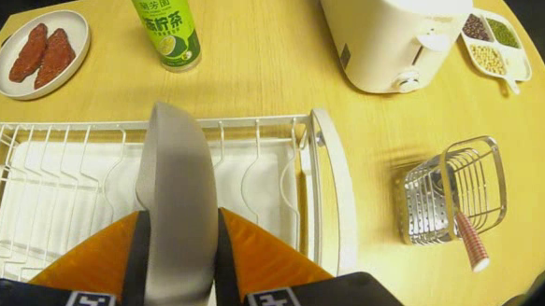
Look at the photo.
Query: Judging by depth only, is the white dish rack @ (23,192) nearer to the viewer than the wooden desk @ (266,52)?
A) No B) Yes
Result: B) Yes
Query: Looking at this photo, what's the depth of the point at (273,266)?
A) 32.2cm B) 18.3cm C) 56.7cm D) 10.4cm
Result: D) 10.4cm
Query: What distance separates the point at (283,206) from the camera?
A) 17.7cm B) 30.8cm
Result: B) 30.8cm
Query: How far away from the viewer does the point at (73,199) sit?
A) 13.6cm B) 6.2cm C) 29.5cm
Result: C) 29.5cm
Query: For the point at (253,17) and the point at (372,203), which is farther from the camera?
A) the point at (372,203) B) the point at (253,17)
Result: B) the point at (253,17)
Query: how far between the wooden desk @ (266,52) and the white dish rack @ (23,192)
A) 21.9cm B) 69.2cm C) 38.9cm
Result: C) 38.9cm
